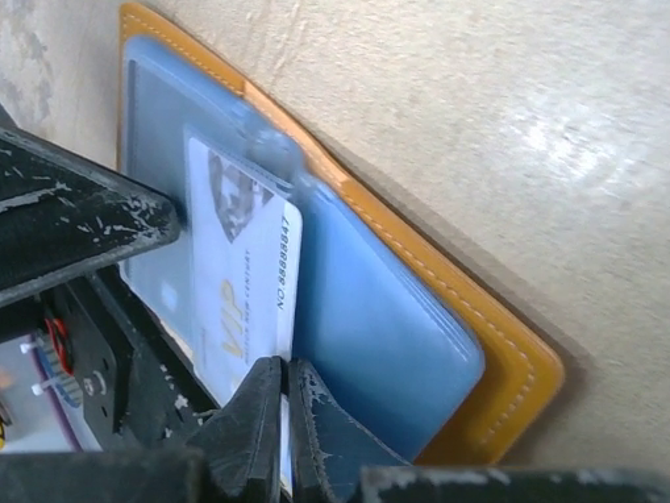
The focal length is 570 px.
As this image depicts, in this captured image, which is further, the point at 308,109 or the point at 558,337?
the point at 308,109

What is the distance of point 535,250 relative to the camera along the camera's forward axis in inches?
4.03

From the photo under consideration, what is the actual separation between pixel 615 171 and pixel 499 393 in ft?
0.149

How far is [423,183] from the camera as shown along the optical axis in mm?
116

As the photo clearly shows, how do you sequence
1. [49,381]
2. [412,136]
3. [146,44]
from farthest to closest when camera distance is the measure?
[49,381], [146,44], [412,136]

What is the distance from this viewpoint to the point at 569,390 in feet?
0.344

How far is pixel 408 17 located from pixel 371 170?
0.031 meters

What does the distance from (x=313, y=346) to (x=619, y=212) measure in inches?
2.96

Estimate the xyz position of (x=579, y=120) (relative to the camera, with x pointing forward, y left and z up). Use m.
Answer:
(0.091, -0.037, 0.020)

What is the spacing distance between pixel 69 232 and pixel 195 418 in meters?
0.106

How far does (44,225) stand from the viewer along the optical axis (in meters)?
0.148

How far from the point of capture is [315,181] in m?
0.130

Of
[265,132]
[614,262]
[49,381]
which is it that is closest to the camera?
[614,262]

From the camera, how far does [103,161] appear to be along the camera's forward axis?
230 millimetres

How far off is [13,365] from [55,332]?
203 millimetres

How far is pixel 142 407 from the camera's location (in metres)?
0.265

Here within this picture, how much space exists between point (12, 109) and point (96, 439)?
19.6cm

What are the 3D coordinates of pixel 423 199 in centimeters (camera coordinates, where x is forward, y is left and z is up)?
(11.7, -1.7, 1.0)

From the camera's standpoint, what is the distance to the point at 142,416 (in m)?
0.268

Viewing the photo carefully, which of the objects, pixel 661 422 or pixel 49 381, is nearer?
pixel 661 422

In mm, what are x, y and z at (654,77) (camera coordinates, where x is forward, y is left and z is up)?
(82, -44, 24)

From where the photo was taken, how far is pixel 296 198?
13.0 centimetres

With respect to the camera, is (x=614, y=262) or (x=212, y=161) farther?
(x=212, y=161)
